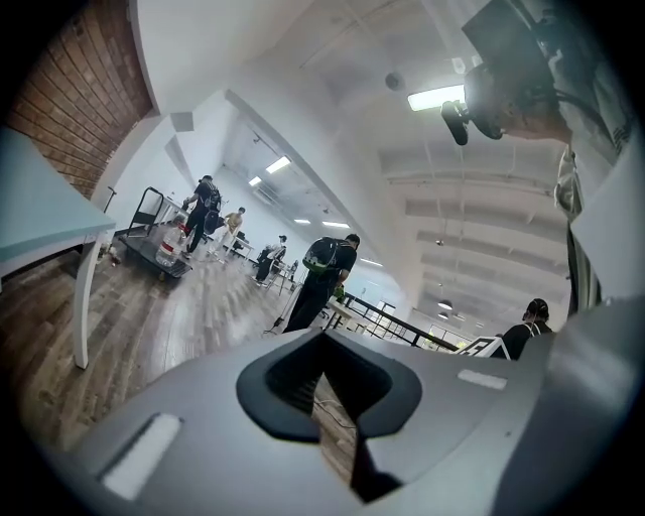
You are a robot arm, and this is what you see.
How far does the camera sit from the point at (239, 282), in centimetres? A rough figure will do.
Approximately 317 cm.
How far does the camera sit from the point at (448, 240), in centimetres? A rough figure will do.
Approximately 348 cm.
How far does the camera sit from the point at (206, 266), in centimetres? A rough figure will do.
Approximately 269 cm.
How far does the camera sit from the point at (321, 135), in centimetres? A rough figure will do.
Approximately 181 cm.
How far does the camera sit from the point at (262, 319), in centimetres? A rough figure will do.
Approximately 215 cm.
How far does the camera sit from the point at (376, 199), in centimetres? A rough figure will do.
Approximately 279 cm.
